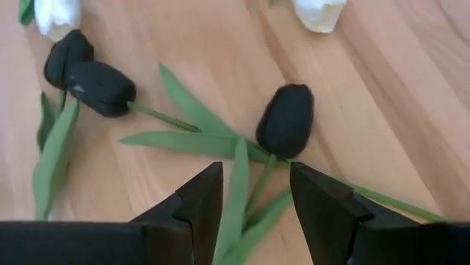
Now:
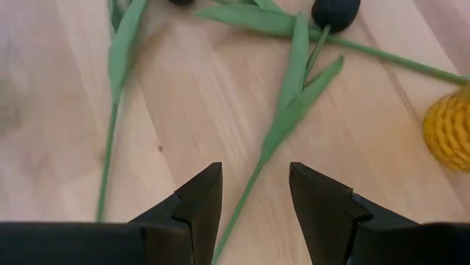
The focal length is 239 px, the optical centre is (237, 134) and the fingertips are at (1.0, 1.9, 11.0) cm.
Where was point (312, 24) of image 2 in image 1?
[258, 146]
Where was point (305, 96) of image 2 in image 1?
[245, 243]
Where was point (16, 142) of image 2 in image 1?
out of view
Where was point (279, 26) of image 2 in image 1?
[218, 149]
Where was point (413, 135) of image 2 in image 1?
out of view
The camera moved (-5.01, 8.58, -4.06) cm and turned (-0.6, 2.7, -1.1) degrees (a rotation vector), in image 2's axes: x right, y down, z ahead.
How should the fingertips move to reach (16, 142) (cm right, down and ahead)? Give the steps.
Match in image 1: out of view, so can't triangulate
Depth by eye ≈ 21.0 cm
Right of the camera ≈ -19.7 cm
Down from the camera ≈ 0.7 cm
From the fingertips = (right, down, depth) − fingertips = (-19.7, 0.7, 21.0) − (1.0, 1.9, 11.0) = (-20.7, -1.2, 10.0) cm
Between the fingers? no
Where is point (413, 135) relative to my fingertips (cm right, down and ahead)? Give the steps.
Match in image 1: out of view, so can't triangulate
Depth by eye ≈ 17.9 cm
Right of the camera ≈ 13.4 cm
Down from the camera ≈ 0.1 cm
From the fingertips = (right, down, depth) − fingertips = (13.4, 0.1, 17.9) − (1.0, 1.9, 11.0) = (12.4, -1.8, 6.9) cm
Between the fingers? no
